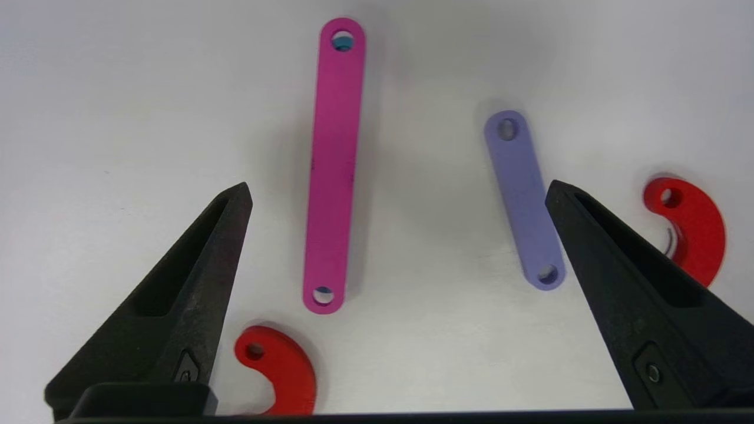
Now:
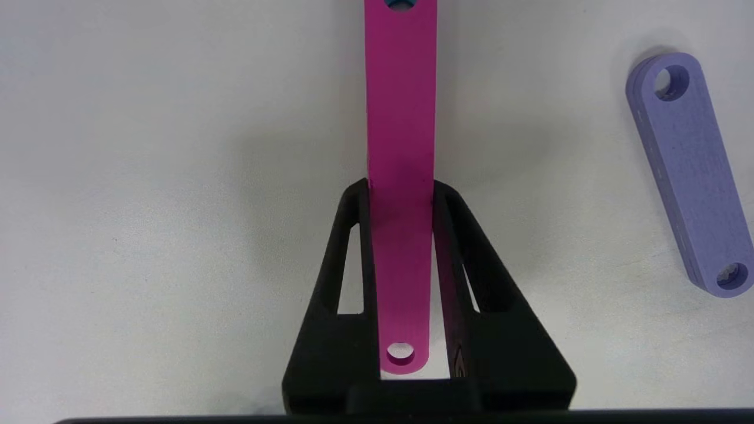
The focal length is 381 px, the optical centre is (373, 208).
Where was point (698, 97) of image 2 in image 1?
[525, 141]
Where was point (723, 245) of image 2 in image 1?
[541, 249]
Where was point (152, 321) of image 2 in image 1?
[120, 249]
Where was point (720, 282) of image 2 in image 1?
[541, 279]
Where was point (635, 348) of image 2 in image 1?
[485, 325]
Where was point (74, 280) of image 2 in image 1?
[67, 206]
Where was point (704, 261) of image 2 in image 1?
[529, 259]
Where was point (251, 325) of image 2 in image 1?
hidden
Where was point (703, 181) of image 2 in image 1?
[528, 200]
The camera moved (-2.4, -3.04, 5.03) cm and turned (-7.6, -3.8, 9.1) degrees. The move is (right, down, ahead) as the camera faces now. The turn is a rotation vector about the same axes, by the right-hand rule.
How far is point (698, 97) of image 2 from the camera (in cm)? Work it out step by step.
In image 1: (525, 141)
Lens distortion: small
Without the rotation = (525, 141) rotated by (7.6, 3.8, -9.1) degrees = (544, 57)
Disparity in x = 544 − 698 = -154 px
Pixels from centre = 544 − 373 = 171 px
Depth = (focal length × move right − pixels from centre × move ahead) / disparity = (381 × (-2.4) − 171 × 5.03) / (-154) = (-914.4 − 860.13) / (-154) = -1774.53 / (-154) = 11.5 cm
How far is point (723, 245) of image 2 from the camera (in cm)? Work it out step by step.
In image 1: (541, 249)
Lens distortion: small
Without the rotation = (541, 249) rotated by (7.6, 3.8, -9.1) degrees = (572, 169)
Disparity in x = 572 − 723 = -151 px
Pixels from centre = 572 − 373 = 199 px
Depth = (focal length × move right − pixels from centre × move ahead) / disparity = (381 × (-2.4) − 199 × 5.03) / (-151) = (-914.4 − 1000.97) / (-151) = -1915.37 / (-151) = 12.7 cm
